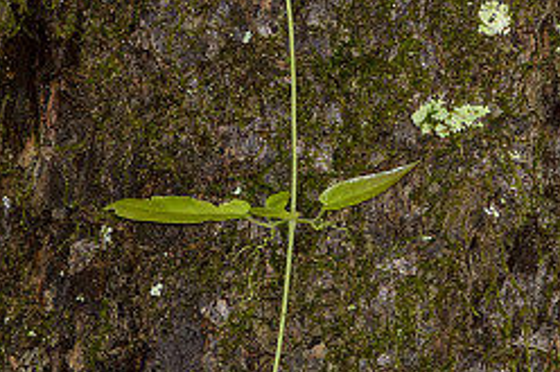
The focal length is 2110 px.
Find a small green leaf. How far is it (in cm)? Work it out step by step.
Position in the image: (177, 210)
Opposite edges: (105, 208), (249, 210)
Size in the image = √((249 − 105)² + (210 − 208)²) = 144 px
Physical size ≈ 4.9 cm
Distance = focal length × physical size ÷ size in the image = 2110 × 4.9 ÷ 144 = 71.8 cm
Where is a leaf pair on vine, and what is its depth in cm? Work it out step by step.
Position in the image: (256, 213)
Opposite edges: (107, 210), (416, 165)
Size in the image = √((416 − 107)² + (210 − 165)²) = 312 px
Physical size ≈ 10.5 cm
Distance = focal length × physical size ÷ size in the image = 2110 × 10.5 ÷ 312 = 71.0 cm
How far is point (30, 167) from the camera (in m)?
0.738
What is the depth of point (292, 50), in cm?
71.0
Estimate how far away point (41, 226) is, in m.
0.735
